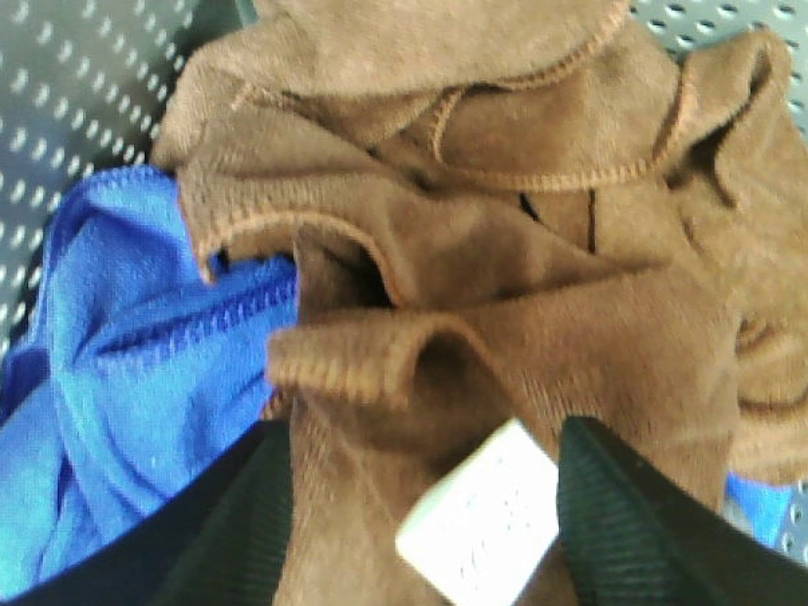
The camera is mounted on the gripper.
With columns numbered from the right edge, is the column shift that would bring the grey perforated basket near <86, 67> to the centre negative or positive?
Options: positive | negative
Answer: negative
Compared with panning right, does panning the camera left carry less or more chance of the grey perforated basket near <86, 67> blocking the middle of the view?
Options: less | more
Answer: more
